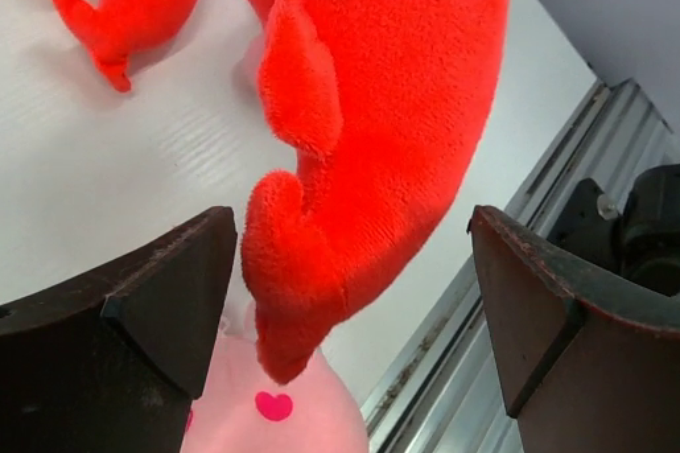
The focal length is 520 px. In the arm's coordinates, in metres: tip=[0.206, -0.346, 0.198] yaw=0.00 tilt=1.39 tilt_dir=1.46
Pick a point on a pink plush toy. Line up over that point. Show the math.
Pink plush toy: pixel (251, 423)
Where the gripper would land: (353, 215)
Gap right in the picture ≈ 0.010 m (measured parallel to the ground, though from here the point appears left of the landing spot)
Gap up in the picture ≈ -0.054 m
Picture right, in the arm's axes = (cos(yaw), sin(yaw)) = (cos(0.00), sin(0.00)) = (1.000, 0.000)
Picture up, in the arm's axes = (-sin(yaw), cos(yaw)) = (0.000, 1.000)
Move = gap right · picture right + gap up · picture up = 0.010 · (1.000, 0.000) + (-0.054) · (0.000, 1.000) = (0.010, -0.054) m
Target = tip + move = (0.206, -0.346) + (0.010, -0.054) = (0.216, -0.400) m
Distance to move = √(0.010² + (-0.054)²) = 0.055 m
Lined up already (within 0.02 m)? 0.055 ≥ 0.02, so no
